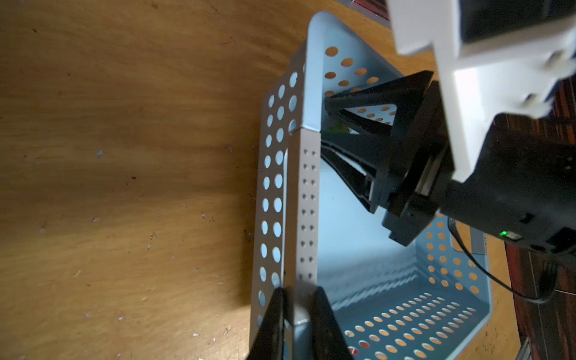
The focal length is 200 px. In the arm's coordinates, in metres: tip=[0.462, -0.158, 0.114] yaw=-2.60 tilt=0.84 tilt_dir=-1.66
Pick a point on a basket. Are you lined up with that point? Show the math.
Basket: at (411, 296)
Where the gripper would land if lowered vertically: (291, 294)
Error right in the picture ≈ 0.207 m
Error up in the picture ≈ -0.055 m
Picture right, in the arm's axes = (cos(yaw), sin(yaw)) = (cos(-2.60), sin(-2.60)) = (-0.857, -0.516)
Picture up, in the arm's axes = (-sin(yaw), cos(yaw)) = (0.516, -0.857)
Move = error right × picture right + error up × picture up = 0.207 × (-0.857, -0.516) + (-0.055) × (0.516, -0.857) = (-0.206, -0.060) m
Target = tip + move = (0.462, -0.158) + (-0.206, -0.060) = (0.256, -0.218) m
Distance to move = √((-0.206)² + (-0.060)²) = 0.215 m
Lined up (within 0.02 m)? 0.215 ≥ 0.02, so no
